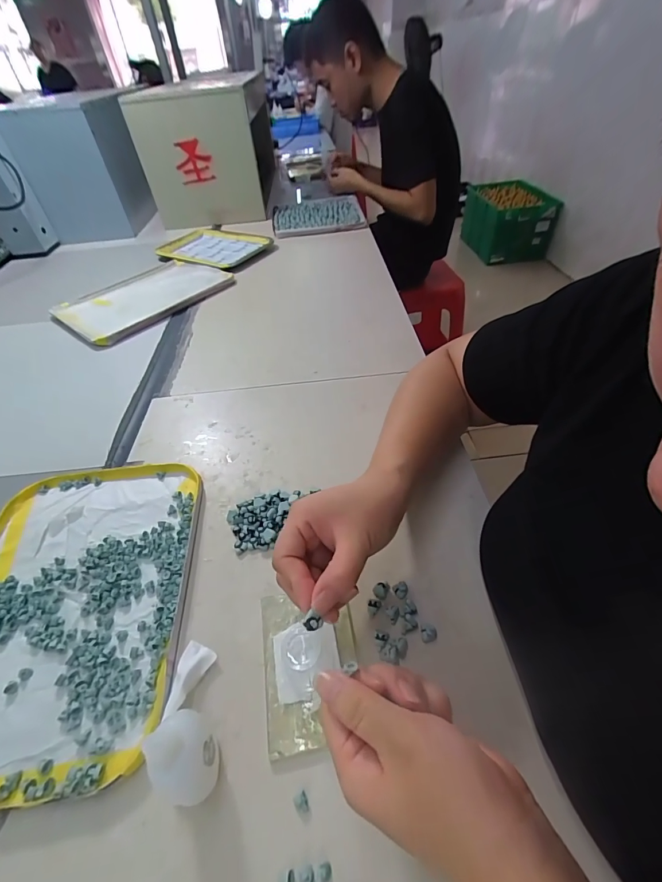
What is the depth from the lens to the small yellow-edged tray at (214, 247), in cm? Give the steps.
Edge pixels: (156, 253), (273, 242)
Physical size parallel to the image plane ~ 28.8 cm
Size in pixels = sqrt((273 - 156)**2 + (253 - 242)**2) = 118 px
Focal length ~ 370 px
Depth = focal length * physical size / size in pixels = 370 * 28.8 / 118 = 90.3 cm
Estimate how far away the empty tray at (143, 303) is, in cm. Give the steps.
Edge pixels: (72, 334), (232, 273)
Physical size parallel to the image plane ~ 34.4 cm
Size in pixels = sqrt((232 - 72)**2 + (334 - 273)**2) = 171 px
Depth = focal length * physical size / size in pixels = 370 * 34.4 / 171 = 74.4 cm
